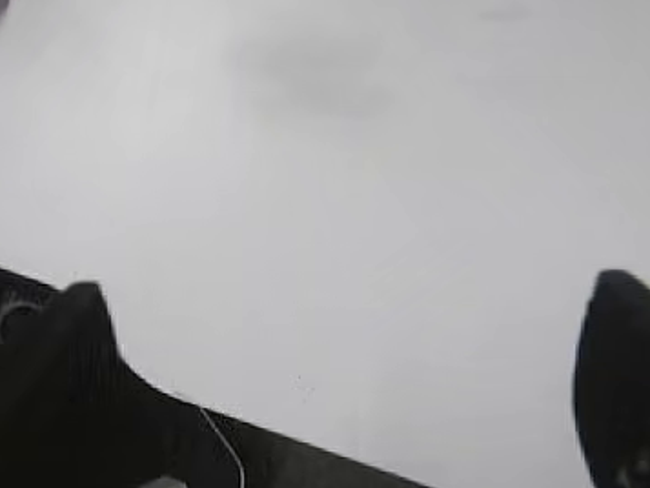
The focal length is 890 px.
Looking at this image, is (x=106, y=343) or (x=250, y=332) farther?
(x=250, y=332)

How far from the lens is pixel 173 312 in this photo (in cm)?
34.2

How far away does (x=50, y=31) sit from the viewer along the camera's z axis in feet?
1.13

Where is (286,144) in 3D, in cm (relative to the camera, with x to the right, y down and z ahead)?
(-1.5, -3.8, 34.0)

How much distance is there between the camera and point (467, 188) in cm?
33.6

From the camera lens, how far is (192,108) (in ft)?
1.12

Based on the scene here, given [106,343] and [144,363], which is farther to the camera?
[144,363]

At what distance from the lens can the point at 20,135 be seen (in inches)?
13.57

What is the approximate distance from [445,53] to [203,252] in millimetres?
119

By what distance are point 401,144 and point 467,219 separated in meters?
0.04

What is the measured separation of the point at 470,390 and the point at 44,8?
0.22 meters

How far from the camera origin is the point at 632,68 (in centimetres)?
33.3

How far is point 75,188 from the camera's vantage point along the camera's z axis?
344 mm

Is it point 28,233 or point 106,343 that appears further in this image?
point 28,233

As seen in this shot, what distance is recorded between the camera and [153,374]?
0.34 metres

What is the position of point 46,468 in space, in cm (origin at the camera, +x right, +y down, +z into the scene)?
(-2.9, 2.4, 9.9)

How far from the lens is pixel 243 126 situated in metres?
0.34

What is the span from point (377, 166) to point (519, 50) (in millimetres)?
71

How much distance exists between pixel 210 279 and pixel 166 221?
0.091ft

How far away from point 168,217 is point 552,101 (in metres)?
0.15

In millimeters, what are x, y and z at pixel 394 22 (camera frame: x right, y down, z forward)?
(27, -85, 337)
